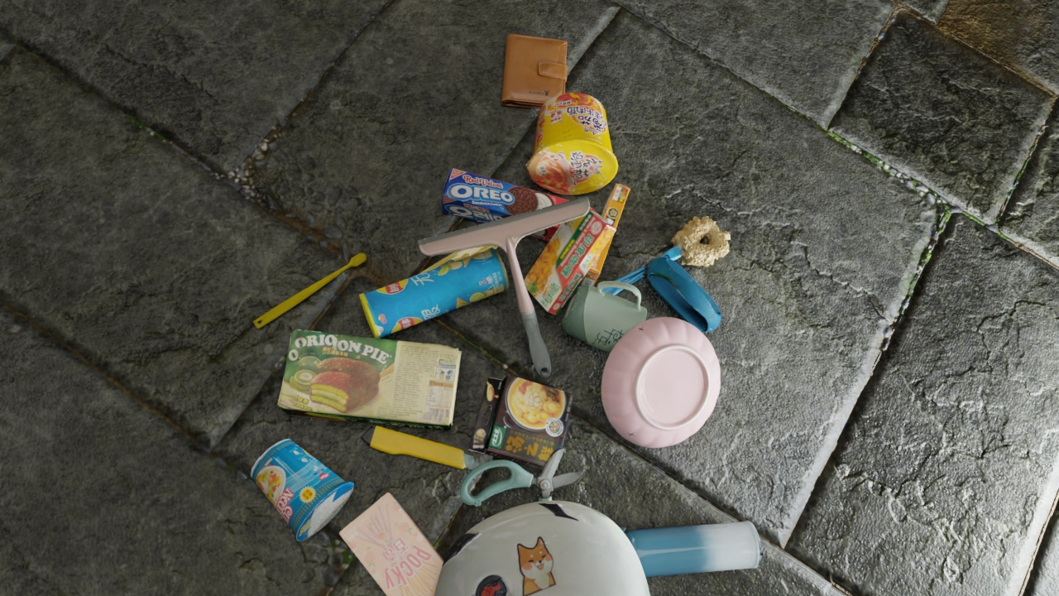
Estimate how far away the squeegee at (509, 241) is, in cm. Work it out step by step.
Edges: (544, 208), (544, 378)
Physical span across the line of sight ≈ 24.2 cm
Apparent span = 378 - 208 = 170 px
Focal length ≈ 760 px
Distance = focal length · physical span / apparent span = 760 · 24.2 / 170 = 108.2 cm
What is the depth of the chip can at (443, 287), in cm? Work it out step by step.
Edges: (365, 315), (502, 262)
Physical span across the line of sight ≈ 21.7 cm
Apparent span = √((502 - 365)² + (315 - 262)²) = 147 px
Distance = focal length · physical span / apparent span = 760 · 21.7 / 147 = 112.2 cm
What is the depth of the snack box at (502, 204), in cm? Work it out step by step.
Edges: (442, 195), (557, 226)
Physical span across the line of sight ≈ 18.5 cm
Apparent span = √((557 - 442)² + (226 - 195)²) = 119 px
Distance = focal length · physical span / apparent span = 760 · 18.5 / 119 = 118.2 cm
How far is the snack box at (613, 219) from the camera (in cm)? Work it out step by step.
Edges: (622, 184), (587, 282)
Physical span across the line of sight ≈ 16.2 cm
Apparent span = √((622 - 587)² + (282 - 184)²) = 104 px
Distance = focal length · physical span / apparent span = 760 · 16.2 / 104 = 118.4 cm
